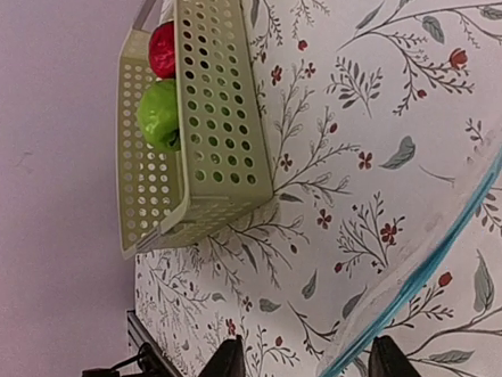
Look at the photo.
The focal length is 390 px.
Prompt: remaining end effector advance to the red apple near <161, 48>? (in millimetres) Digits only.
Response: 354

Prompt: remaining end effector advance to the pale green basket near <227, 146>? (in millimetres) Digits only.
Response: 218

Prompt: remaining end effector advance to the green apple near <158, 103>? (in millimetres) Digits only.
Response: 300

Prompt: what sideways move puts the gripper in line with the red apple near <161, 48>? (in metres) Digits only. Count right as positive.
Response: -0.156

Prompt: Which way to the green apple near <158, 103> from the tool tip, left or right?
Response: left

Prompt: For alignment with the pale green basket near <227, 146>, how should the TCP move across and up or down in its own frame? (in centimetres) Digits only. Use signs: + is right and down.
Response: (-5.9, 3.6)

